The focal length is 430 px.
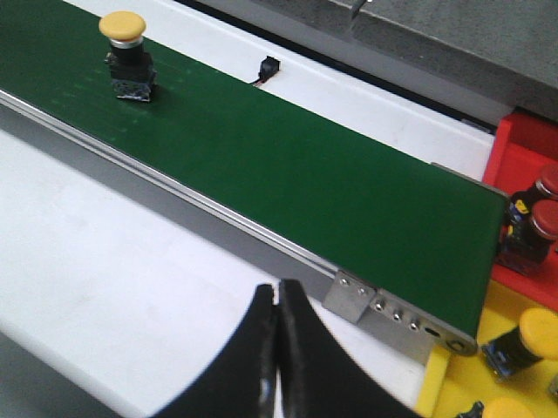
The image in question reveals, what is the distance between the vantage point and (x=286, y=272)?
1.341 feet

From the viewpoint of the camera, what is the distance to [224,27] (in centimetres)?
63.6

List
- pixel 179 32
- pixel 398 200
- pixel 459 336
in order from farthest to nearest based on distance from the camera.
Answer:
1. pixel 179 32
2. pixel 398 200
3. pixel 459 336

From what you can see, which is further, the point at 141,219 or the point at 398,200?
the point at 141,219

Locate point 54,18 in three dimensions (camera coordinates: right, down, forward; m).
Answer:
(-0.251, -0.204, 0.490)

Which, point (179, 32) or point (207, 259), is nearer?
point (207, 259)

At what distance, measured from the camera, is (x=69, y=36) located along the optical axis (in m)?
0.47

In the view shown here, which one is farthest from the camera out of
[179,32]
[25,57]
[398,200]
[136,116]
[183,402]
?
[179,32]

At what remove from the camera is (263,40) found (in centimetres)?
62.7

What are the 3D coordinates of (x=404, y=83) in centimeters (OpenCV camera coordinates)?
(17.2, -15.5, 57.6)

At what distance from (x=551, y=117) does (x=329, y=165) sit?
0.29 meters

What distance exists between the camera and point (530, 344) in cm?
31.4

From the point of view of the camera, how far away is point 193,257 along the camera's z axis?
40.7cm

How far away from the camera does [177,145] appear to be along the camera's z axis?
1.298ft

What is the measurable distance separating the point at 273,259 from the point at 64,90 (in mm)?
263

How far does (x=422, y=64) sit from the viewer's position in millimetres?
531

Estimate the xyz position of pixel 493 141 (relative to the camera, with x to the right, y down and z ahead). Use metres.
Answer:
(0.254, -0.067, 0.505)

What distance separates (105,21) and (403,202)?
1.004 ft

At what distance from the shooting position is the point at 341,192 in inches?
15.06

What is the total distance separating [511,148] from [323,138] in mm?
274

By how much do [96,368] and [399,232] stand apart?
26.8 centimetres

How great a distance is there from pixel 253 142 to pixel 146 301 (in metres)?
0.17

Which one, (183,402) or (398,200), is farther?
(398,200)
